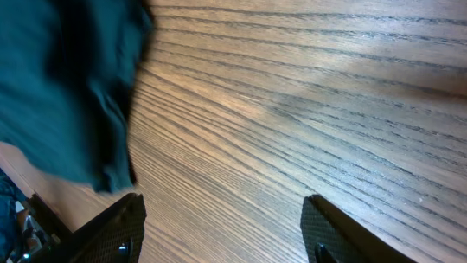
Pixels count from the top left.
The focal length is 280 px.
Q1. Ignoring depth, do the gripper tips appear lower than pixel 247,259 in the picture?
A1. No.

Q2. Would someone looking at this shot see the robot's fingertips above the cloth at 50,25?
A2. No.

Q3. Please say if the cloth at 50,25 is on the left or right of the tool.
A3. To center on the cloth at 50,25, the arm must translate left.

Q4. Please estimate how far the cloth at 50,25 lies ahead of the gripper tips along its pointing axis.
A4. Along where the gripper points, the separation between its tips and the cloth at 50,25 is 125 mm.

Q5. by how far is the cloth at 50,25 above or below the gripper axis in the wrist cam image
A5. The vertical component of the cloth at 50,25's offset from the gripper axis, in the wrist image, is 42 mm up.

